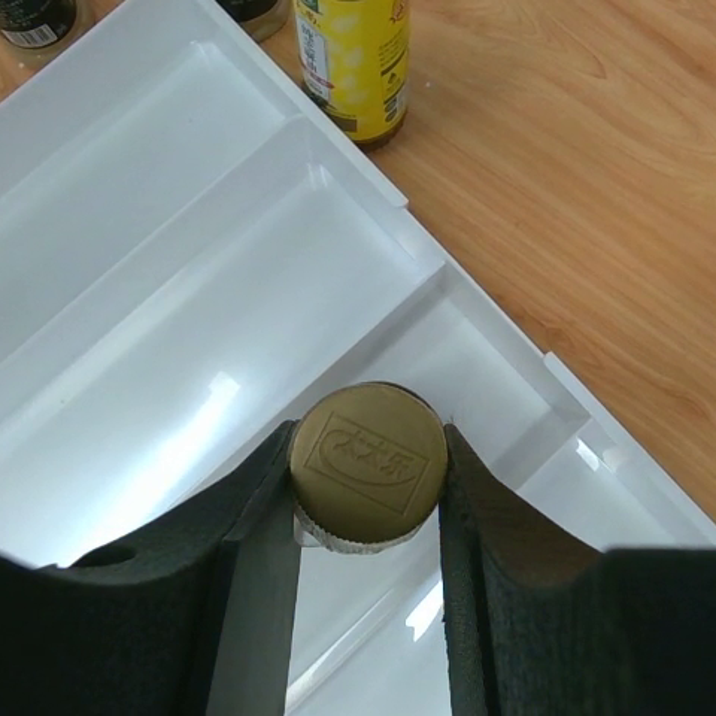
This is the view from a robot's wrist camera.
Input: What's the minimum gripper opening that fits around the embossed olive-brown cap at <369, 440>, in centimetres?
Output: 2.7 centimetres
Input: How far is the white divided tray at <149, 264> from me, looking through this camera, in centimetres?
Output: 26.1 centimetres
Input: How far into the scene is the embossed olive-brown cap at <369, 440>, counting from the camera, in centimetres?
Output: 11.4 centimetres
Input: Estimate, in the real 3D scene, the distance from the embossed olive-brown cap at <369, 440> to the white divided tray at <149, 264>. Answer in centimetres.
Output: 18.3 centimetres
